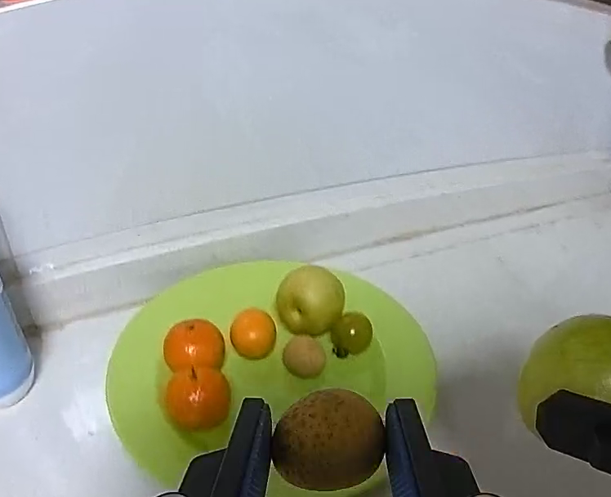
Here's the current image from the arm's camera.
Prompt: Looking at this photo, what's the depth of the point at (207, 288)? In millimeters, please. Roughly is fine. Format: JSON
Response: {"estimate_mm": 390}

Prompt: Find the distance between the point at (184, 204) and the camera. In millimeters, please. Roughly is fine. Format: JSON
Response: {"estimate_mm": 391}

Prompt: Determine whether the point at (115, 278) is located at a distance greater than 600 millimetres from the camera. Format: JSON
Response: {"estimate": false}

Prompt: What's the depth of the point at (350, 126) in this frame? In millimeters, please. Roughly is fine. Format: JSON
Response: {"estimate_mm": 416}

